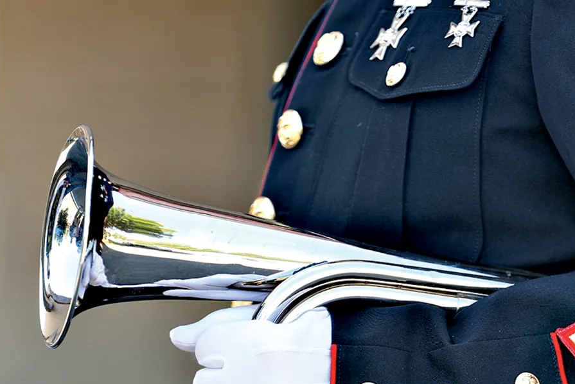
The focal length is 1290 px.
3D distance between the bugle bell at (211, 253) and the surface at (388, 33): 17.9 centimeters
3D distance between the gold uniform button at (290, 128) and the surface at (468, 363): 22.3 centimeters
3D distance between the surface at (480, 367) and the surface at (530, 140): 14.2 centimeters
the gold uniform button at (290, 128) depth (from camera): 83.4 centimeters
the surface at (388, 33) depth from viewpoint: 80.5 centimeters
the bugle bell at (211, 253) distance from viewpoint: 76.4 centimeters
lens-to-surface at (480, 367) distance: 69.4 centimeters
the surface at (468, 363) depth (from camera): 69.5 centimeters
